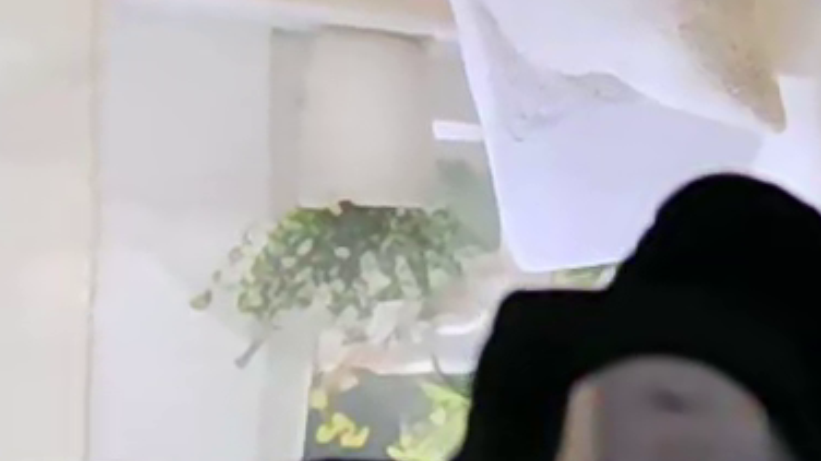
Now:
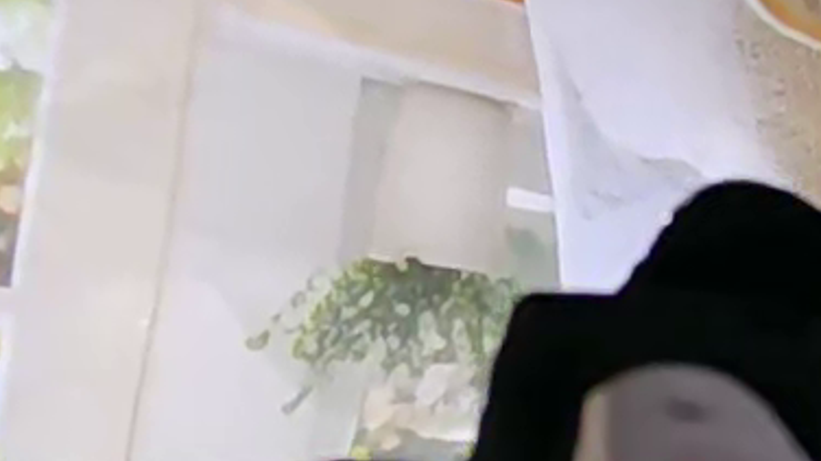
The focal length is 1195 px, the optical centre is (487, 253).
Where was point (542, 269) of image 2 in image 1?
[478, 198]
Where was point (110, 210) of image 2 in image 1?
[33, 190]
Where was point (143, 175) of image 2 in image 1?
[61, 151]
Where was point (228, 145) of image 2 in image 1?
[143, 111]
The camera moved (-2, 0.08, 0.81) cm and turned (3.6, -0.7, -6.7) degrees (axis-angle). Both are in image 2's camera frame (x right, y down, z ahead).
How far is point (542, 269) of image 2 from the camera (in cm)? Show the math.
Match in image 1: (478, 198)
Lens distortion: small
With the camera's turn undone = (478, 198) rotated by (-3.6, 0.7, 6.7) degrees = (495, 273)
Shift in x = 495 - 542 = -47 px
Pixels from centre = 495 - 487 = 8 px
Depth = (focal length * move right - pixels from centre * move ahead) / shift = (1195 * (-2) - 8 * 0.81) / (-47) = (-2390 - 6.48) / (-47) = -2396.48 / (-47) = 51.0 cm
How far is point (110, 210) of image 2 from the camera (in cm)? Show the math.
Match in image 1: (33, 190)
Lens distortion: small
With the camera's turn undone = (33, 190) rotated by (-3.6, 0.7, 6.7) degrees = (57, 214)
Shift in x = 57 - 110 = -53 px
Pixels from centre = 57 - 487 = -430 px
Depth = (focal length * move right - pixels from centre * move ahead) / shift = (1195 * (-2) - (-430) * 0.81) / (-53) = (-2390 - (-348.3)) / (-53) = -2041.7 / (-53) = 38.5 cm
